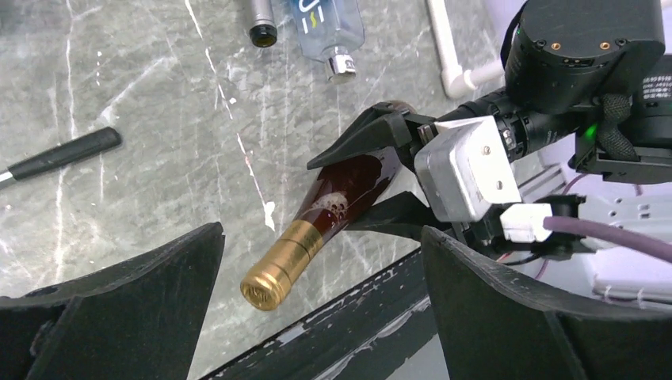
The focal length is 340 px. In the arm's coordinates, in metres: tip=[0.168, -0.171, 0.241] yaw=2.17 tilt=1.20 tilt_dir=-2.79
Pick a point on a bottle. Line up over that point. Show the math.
Bottle: pixel (327, 19)
Spot straight below the gripper: (204, 255)
Error right in the image ≈ 0.085 m
Error up in the image ≈ 0.253 m
Image right, in the arm's axes = (cos(yaw), sin(yaw)) = (cos(2.17), sin(2.17)) = (-0.564, 0.826)
Image up, in the arm's axes = (-sin(yaw), cos(yaw)) = (-0.826, -0.564)
Move = error right × image right + error up × image up = 0.085 × (-0.564, 0.826) + 0.253 × (-0.826, -0.564) = (-0.257, -0.072) m
Goal = tip + move = (0.168, -0.171) + (-0.257, -0.072) = (-0.089, -0.243) m
Distance to move = √((-0.257)² + (-0.072)²) = 0.267 m
Lined up before moving (within 0.02 m)? 0.267 ≥ 0.02, so no
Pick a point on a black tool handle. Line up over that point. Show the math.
Black tool handle: pixel (101, 140)
Spot straight below the gripper: (204, 255)
Error right in the image ≈ -0.101 m
Error up in the image ≈ 0.095 m
Image right, in the arm's axes = (cos(yaw), sin(yaw)) = (cos(2.17), sin(2.17)) = (-0.564, 0.826)
Image up, in the arm's axes = (-sin(yaw), cos(yaw)) = (-0.826, -0.564)
Move = error right × image right + error up × image up = -0.101 × (-0.564, 0.826) + 0.095 × (-0.826, -0.564) = (-0.022, -0.137) m
Goal = tip + move = (0.168, -0.171) + (-0.022, -0.137) = (0.146, -0.308) m
Distance to move = √((-0.022)² + (-0.137)²) = 0.139 m
Lined up before moving (within 0.02 m)? 0.139 ≥ 0.02, so no
